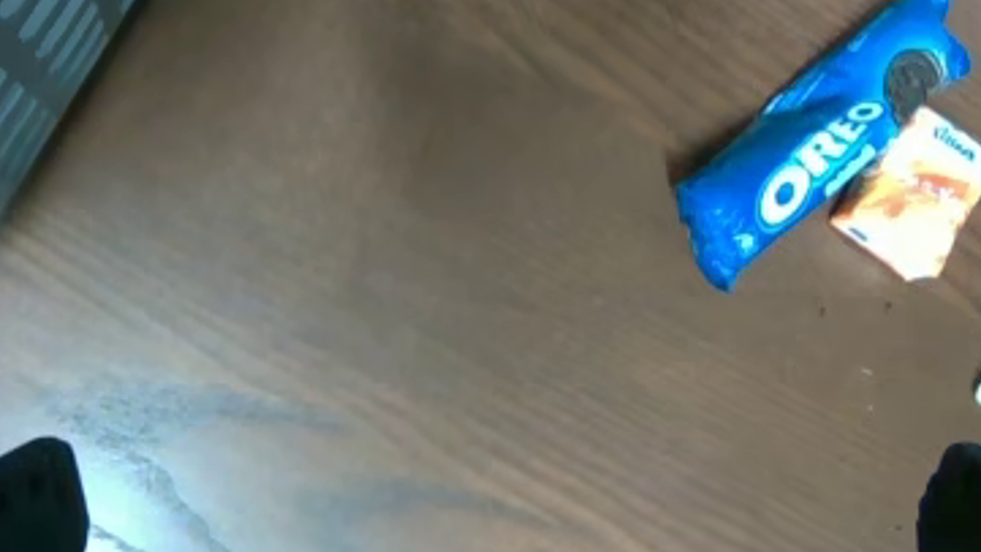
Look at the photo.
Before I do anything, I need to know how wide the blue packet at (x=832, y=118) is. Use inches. 2.2 inches
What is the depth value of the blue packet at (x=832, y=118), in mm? 414 millimetres
